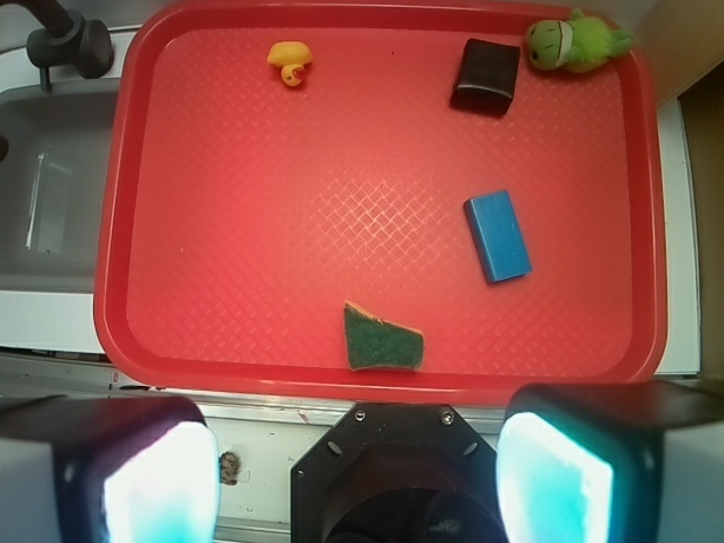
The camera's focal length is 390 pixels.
How far off is the faucet at (56, 34) from whoever took this picture?
=> Approximately 27.6 centimeters.
Tell me how far into the scene the black block at (484, 77) sits, measured from the camera.
=> 29.5 centimeters or so.
From the camera, how far is the red tray at (282, 229)?
=> Roughly 30.0 centimeters from the viewpoint.
What distance is the green plush toy at (572, 44) from the camera at?
=> 29.4 centimeters, roughly.
The blue block at (499, 234) and the green plush toy at (572, 44): distance?
=> ~16.1 centimeters
Tell me the distance from the camera to the grey sink at (46, 194).
=> Approximately 30.6 centimeters.
Estimate the distance between the camera and pixel (567, 57).
=> 29.8 centimeters.
Quick one: depth of pixel (249, 246)?
=> It's 29.8 centimeters away.
